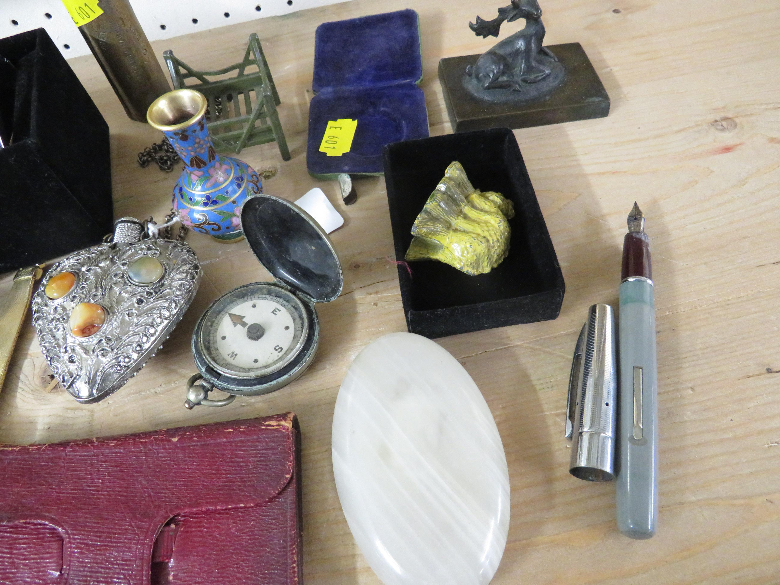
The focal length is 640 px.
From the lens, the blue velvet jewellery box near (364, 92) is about 297 millimeters away.
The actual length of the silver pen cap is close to 54 millimeters.
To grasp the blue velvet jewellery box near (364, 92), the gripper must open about 55 millimeters.
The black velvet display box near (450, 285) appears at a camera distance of 238 millimeters.
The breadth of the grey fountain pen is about 11 millimeters.
